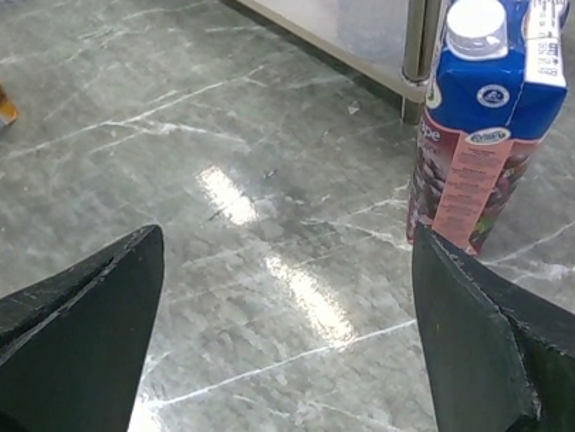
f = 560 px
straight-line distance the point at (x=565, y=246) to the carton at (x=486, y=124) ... 0.218m.
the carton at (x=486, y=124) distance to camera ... 0.301m.
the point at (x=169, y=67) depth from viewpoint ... 0.597m.
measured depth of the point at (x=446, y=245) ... 0.125m.
